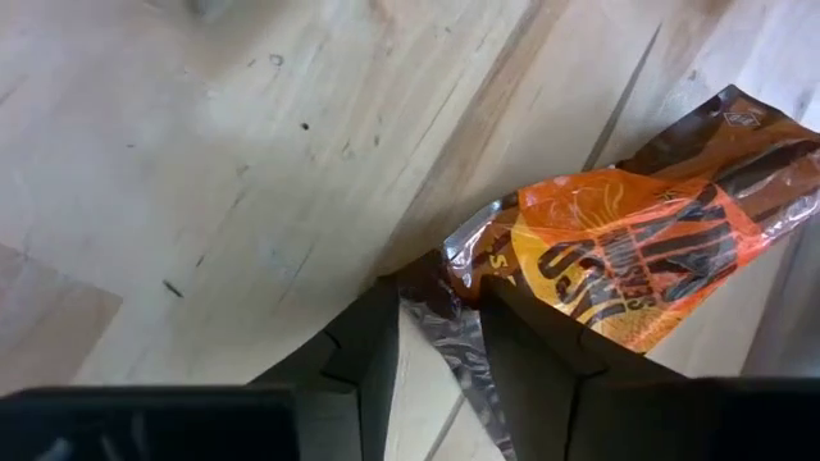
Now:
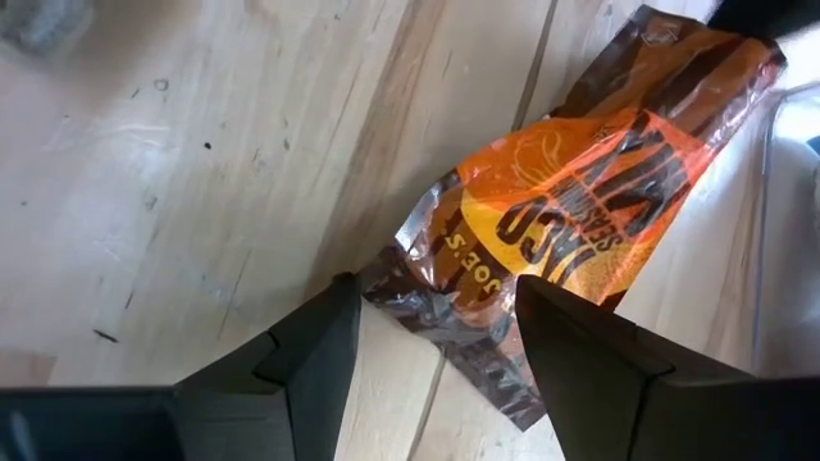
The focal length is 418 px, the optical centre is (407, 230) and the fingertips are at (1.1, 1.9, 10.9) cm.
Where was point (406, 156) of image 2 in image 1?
[483, 173]
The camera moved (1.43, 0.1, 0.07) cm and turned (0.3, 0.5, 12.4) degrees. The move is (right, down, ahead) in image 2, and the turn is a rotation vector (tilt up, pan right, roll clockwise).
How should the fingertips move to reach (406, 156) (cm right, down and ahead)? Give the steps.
Match in image 1: (483, 173)
Lens distortion: small
With the camera's turn undone = (483, 173) rotated by (-0.3, -0.5, -12.4) degrees = (465, 161)
Shift in x = 465 - 406 = 59 px
Pixels from centre = 465 - 407 = 58 px
Depth = (focal length * move right - pixels from centre * move ahead) / shift = (418 * 1.43 - 58 * 0.07) / 59 = (597.74 - 4.06) / 59 = 593.68 / 59 = 10.1 cm
Right of the camera = (x - centre x) * depth / focal length = (406 - 407) * 10.1 / 418 = 0.0 cm
Down from the camera = (y - centre y) * depth / focal length = (156 - 230) * 10.1 / 418 = -1.8 cm
From the fingertips = (right, down, depth) - fingertips = (0.0, -1.8, 10.1) - (1.1, 1.9, 10.9) = (-1.1, -3.7, -0.8) cm
Would the fingertips close on that exact spot? no
